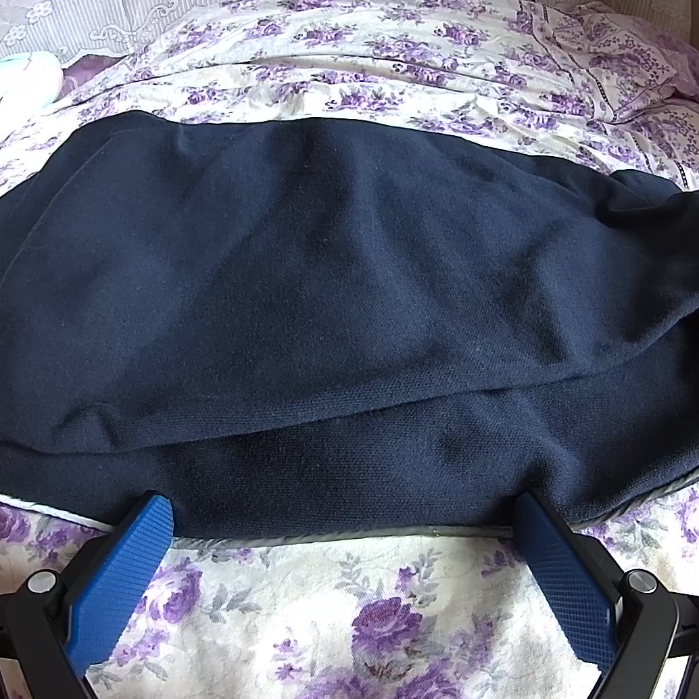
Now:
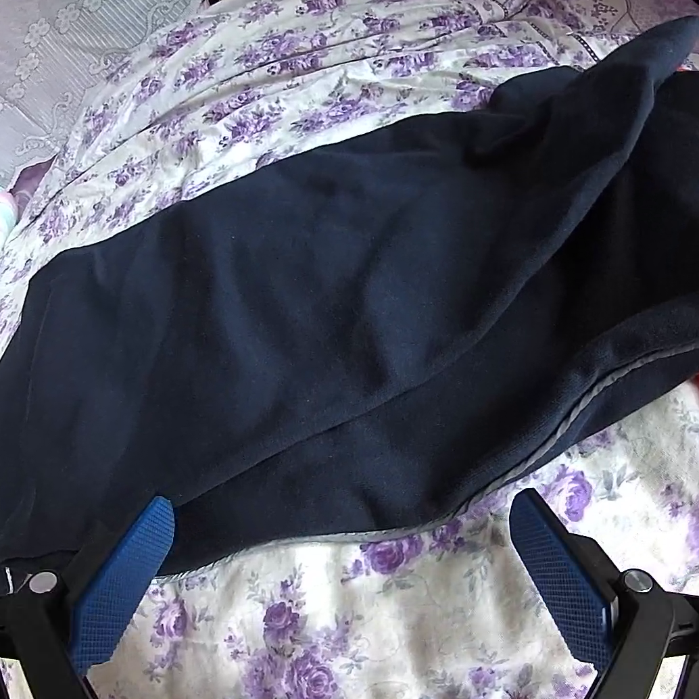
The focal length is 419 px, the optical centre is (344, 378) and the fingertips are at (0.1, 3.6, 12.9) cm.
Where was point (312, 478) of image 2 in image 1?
[474, 443]
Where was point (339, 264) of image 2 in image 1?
[500, 238]
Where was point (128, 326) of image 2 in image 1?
[202, 207]
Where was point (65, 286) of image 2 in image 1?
[130, 140]
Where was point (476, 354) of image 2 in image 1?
[629, 368]
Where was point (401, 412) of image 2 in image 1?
[563, 398]
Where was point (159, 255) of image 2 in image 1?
[265, 155]
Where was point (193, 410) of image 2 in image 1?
[296, 316]
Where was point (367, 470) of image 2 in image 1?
[529, 449]
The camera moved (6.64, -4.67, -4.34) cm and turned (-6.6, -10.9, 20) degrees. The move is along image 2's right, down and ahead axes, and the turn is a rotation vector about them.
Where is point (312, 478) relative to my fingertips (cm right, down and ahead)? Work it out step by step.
Same point in image 1: (474, 443)
Lens distortion: small
Without the rotation = (474, 443) rotated by (6.6, 10.9, -20) degrees = (573, 332)
Shift in x = 573 - 312 = 261 px
Pixels from centre = 573 - 344 = 229 px
Depth = (focal length × move right - pixels from centre × move ahead) / shift = (419 × 6.64 - 229 × (-4.34)) / 261 = (2782.16 - (-993.86)) / 261 = 3776.02 / 261 = 14.5 cm
Right of the camera = (x - centre x) × depth / focal length = (312 - 344) × 14.5 / 419 = -1.1 cm
Down from the camera = (y - centre y) × depth / focal length = (478 - 378) × 14.5 / 419 = 3.5 cm
From the fingertips = (right, down, depth) - fingertips = (-1.1, 3.5, 14.5) - (0.1, 3.6, 12.9) = (-1.2, -0.1, 1.6) cm
Is that point where the fingertips would close? maybe
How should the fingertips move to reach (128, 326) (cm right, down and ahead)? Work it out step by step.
Same point in image 1: (202, 207)
Lens distortion: significant, but it mostly cancels in the depth
Without the rotation = (202, 207) rotated by (6.6, 10.9, -20) degrees = (224, 207)
Shift in y = 207 - 326 = -119 px
Pixels from centre = 207 - 378 = -171 px
Depth = (focal length × move down - pixels from centre × move ahead) / shift = (419 × (-4.67) - (-171) × (-4.34)) / (-119) = (-1956.73 - 742.14) / (-119) = -2698.87 / (-119) = 22.7 cm
Right of the camera ≈ -13.0 cm
Down from the camera ≈ -3.1 cm
From the fingertips = (right, down, depth) - fingertips = (-13.0, -3.1, 22.7) - (0.1, 3.6, 12.9) = (-13.1, -6.7, 9.8) cm
Is that point where the fingertips would close? no
